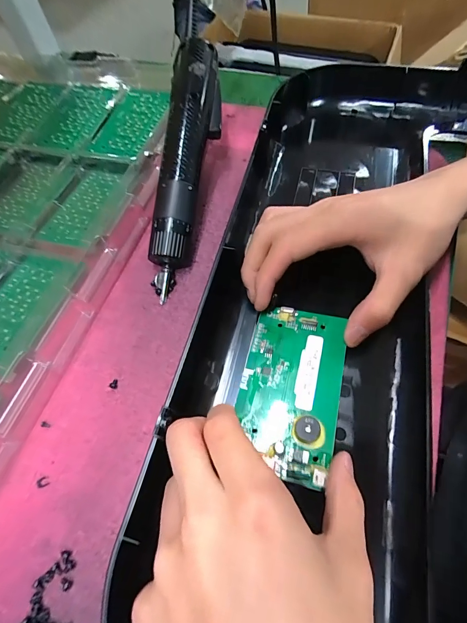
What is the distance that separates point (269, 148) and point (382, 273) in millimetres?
190

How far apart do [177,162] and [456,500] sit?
0.410 meters

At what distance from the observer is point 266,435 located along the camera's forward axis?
0.647 feet

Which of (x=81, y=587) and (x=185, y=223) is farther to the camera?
(x=185, y=223)

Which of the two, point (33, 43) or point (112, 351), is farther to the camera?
point (33, 43)

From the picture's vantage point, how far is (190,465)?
0.147 metres

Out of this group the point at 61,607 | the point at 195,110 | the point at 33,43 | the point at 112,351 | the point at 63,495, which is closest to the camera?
the point at 61,607

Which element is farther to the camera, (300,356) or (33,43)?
(33,43)

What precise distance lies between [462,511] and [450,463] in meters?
0.048

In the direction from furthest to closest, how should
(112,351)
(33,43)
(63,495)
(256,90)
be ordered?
(33,43)
(256,90)
(112,351)
(63,495)

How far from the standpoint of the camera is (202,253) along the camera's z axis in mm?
290

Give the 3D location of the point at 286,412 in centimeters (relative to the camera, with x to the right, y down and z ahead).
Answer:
(3.1, 6.0, 20.2)

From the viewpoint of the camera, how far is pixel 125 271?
0.935 feet

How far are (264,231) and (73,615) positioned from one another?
24.4 centimetres

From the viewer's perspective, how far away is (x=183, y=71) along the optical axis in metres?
0.279

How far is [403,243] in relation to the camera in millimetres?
208

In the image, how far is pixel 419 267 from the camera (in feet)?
0.690

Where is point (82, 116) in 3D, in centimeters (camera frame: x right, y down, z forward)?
(-16.2, -20.9, 36.6)

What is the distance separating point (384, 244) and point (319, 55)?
1.154 metres

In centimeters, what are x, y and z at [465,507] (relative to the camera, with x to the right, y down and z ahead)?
(22.6, 19.0, 33.1)

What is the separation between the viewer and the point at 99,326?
0.262 metres

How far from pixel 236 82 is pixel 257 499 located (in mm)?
466

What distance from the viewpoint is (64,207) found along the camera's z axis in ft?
1.039
